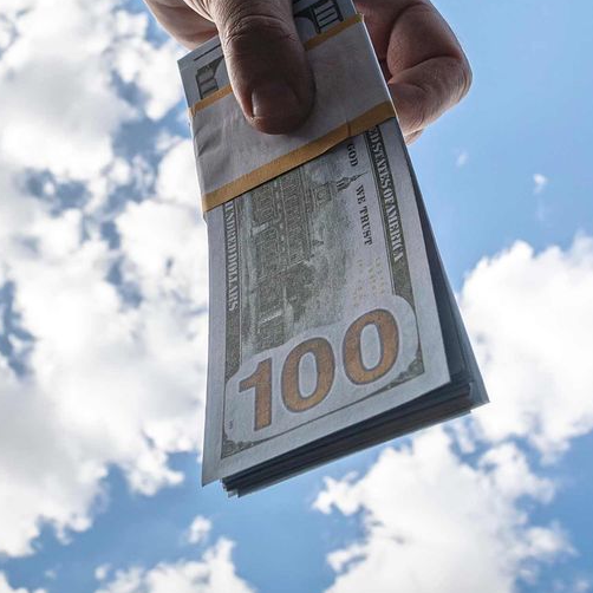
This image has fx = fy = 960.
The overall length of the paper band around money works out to 2.7 inches.
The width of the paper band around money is 1.4 inches.
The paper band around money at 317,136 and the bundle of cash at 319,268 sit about 1.9 inches from each other.
